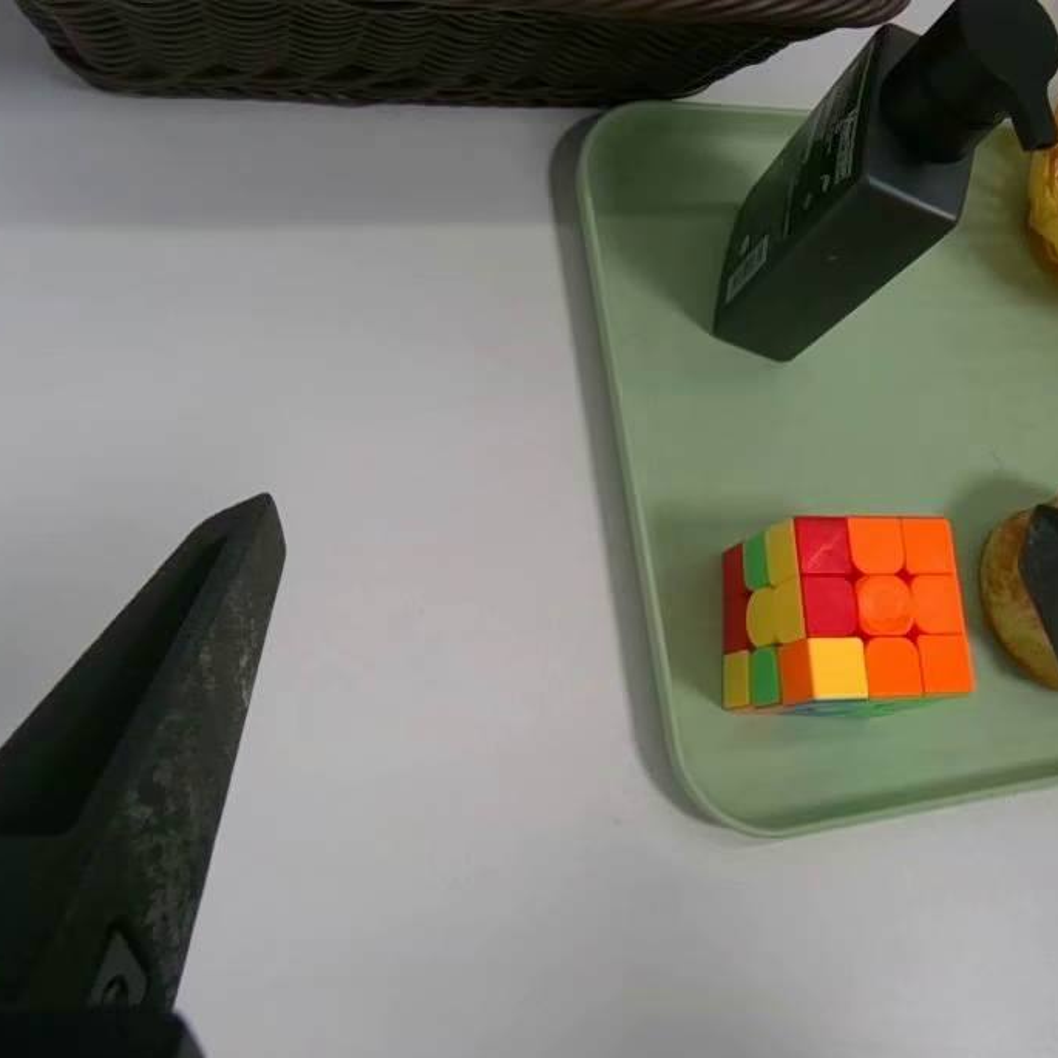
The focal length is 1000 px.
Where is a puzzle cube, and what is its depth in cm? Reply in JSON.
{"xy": [844, 600], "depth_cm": 29.2}
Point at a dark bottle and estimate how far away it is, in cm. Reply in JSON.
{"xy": [857, 195], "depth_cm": 27.7}
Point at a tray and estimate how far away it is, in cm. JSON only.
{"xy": [981, 391], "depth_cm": 39.5}
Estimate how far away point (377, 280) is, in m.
0.339
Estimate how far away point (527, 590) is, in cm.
32.7
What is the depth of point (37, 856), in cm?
7.0
